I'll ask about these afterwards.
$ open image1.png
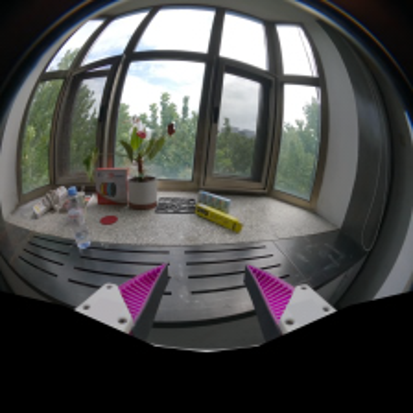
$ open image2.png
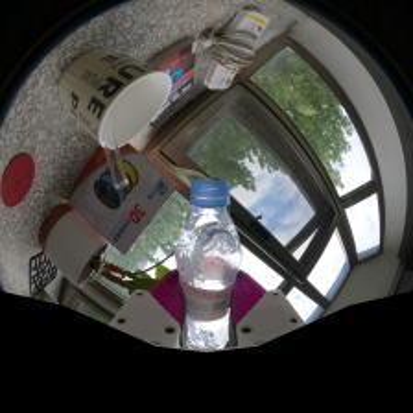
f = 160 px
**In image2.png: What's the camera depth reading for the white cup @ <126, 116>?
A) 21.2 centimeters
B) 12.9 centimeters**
B) 12.9 centimeters

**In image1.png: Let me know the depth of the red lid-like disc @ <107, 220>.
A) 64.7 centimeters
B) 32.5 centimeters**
A) 64.7 centimeters

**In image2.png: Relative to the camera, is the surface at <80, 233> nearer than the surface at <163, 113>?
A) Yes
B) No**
A) Yes

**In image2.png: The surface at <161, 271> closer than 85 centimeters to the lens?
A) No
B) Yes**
B) Yes

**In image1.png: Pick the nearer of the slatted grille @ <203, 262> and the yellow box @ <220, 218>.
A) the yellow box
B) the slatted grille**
B) the slatted grille

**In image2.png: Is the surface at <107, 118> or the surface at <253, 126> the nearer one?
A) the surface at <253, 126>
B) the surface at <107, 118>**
B) the surface at <107, 118>

